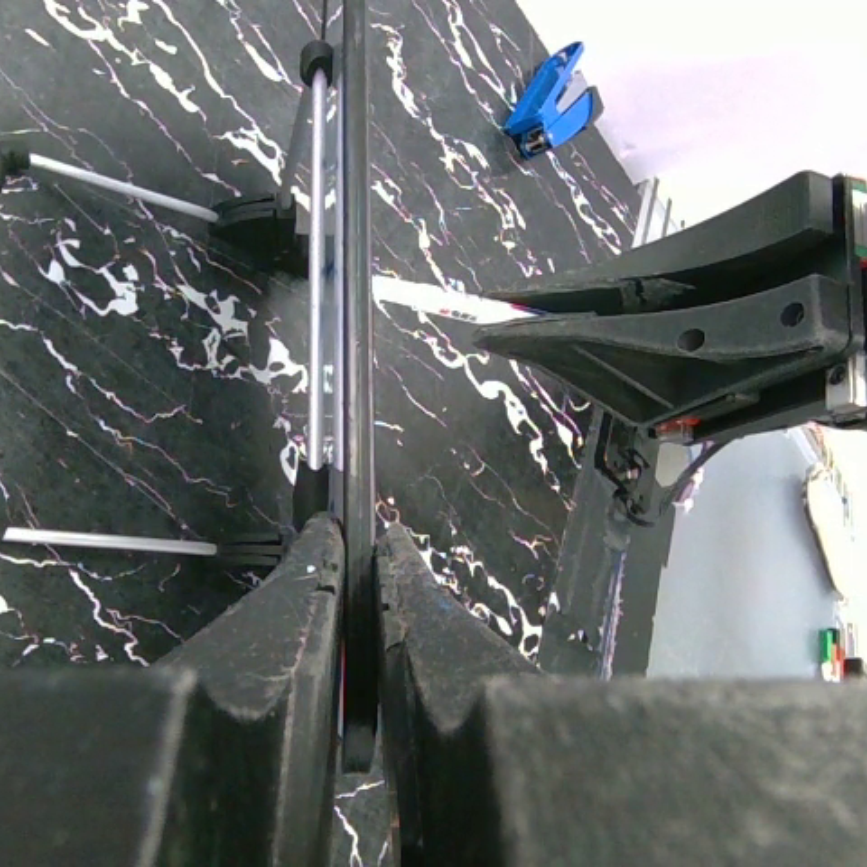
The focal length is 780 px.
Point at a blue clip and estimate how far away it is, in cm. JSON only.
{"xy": [544, 125], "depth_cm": 60.1}
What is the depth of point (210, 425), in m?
0.344
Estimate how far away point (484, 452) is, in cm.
48.6
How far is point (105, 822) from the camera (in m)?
0.029
